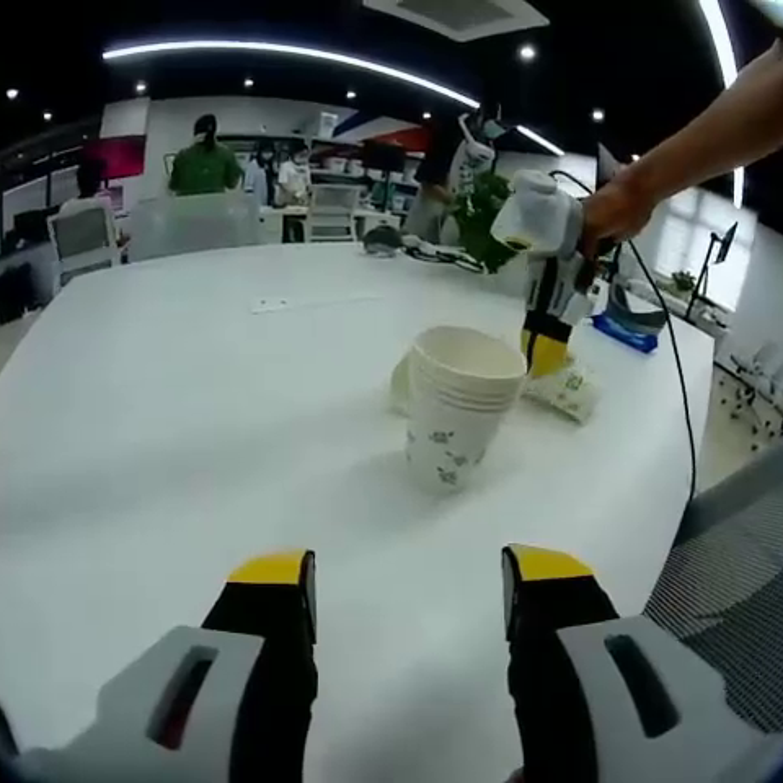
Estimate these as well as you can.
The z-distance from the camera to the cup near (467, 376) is 186 millimetres.
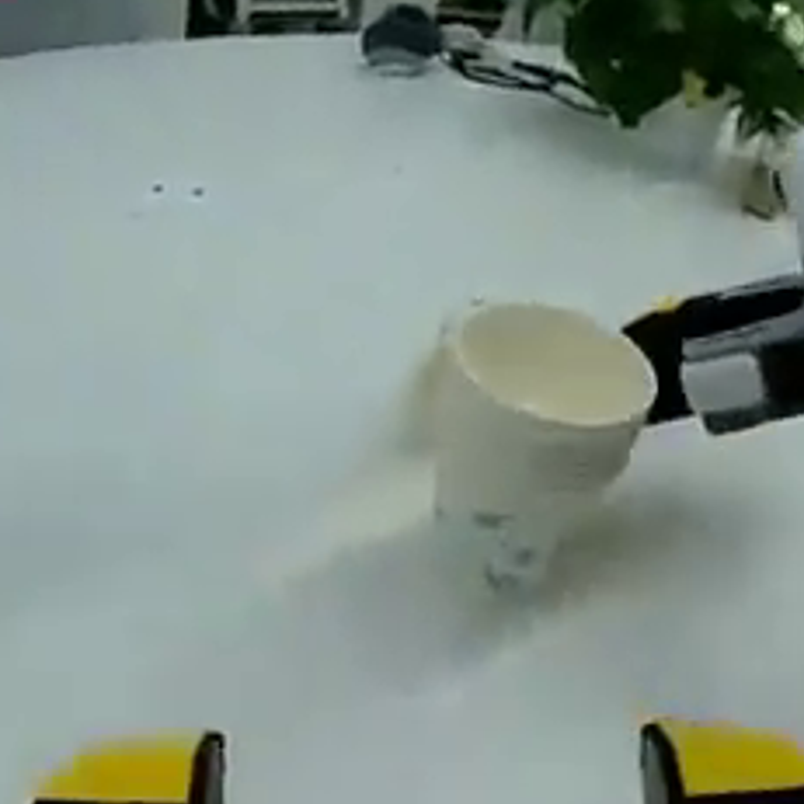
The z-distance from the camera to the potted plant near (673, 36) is 724 millimetres.
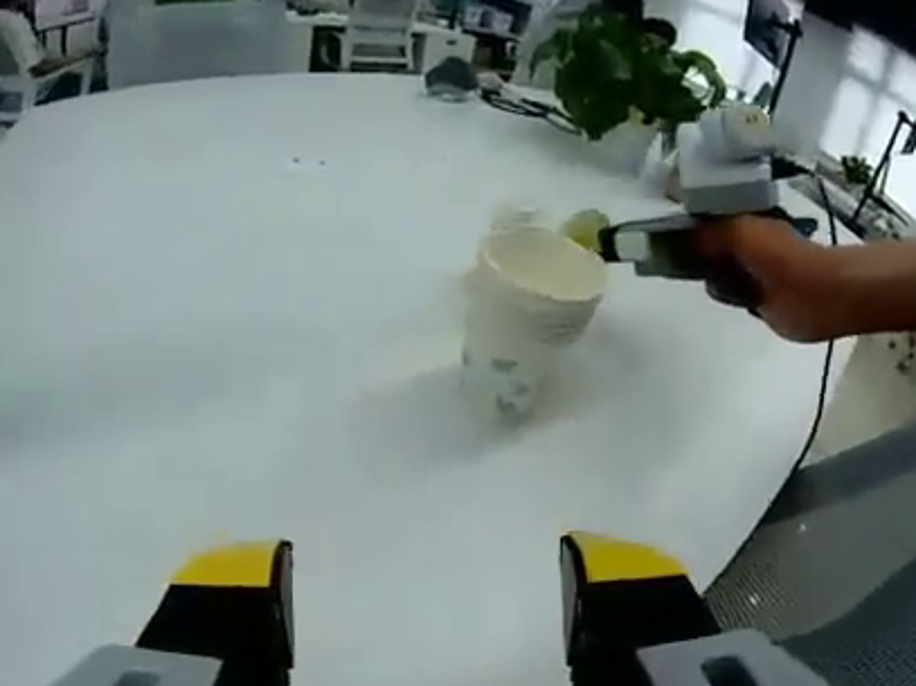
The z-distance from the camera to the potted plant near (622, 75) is 671 millimetres.
